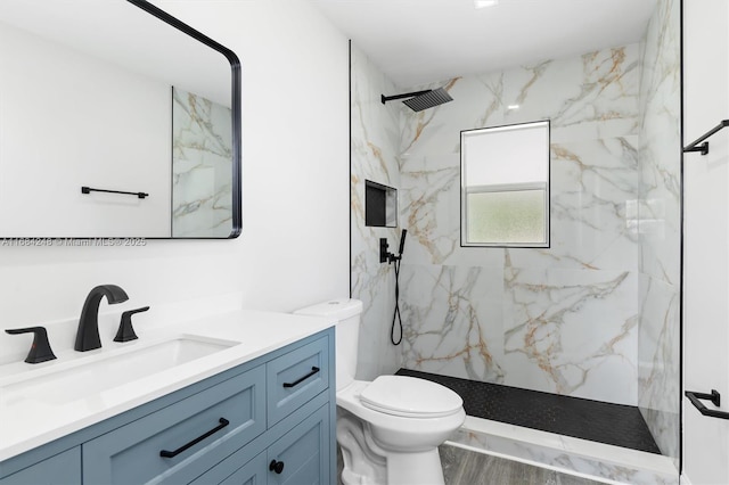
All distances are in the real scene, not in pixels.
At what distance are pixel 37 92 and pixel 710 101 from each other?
2.11 metres

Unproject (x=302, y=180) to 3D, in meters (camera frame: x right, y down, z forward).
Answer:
(-0.32, -0.32, 2.03)

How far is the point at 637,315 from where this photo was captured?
2.62m

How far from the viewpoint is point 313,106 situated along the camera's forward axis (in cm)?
214

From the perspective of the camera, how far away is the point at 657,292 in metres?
2.13

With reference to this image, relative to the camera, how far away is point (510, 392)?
2.85 metres

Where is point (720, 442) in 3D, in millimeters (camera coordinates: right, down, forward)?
(1164, 654, 1300)

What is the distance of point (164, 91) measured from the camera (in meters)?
1.34

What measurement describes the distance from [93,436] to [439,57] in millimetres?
2824

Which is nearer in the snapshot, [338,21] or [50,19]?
[50,19]

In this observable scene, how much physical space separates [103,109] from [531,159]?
2688mm

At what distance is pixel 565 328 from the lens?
2.80 meters

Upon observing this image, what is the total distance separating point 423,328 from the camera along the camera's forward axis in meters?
3.23

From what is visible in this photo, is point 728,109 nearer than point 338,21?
Yes

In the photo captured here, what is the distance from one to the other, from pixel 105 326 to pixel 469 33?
8.07 feet

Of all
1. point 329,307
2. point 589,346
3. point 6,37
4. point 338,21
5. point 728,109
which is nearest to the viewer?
point 6,37

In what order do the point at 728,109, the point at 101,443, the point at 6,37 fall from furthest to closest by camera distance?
the point at 728,109 > the point at 6,37 > the point at 101,443

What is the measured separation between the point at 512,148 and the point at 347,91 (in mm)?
1343

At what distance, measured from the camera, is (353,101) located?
8.43 ft

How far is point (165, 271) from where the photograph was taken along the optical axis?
52.9 inches

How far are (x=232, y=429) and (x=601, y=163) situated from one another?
109 inches

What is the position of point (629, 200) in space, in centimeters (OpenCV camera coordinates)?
(175, -28, 263)

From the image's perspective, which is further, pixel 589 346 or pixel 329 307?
pixel 589 346
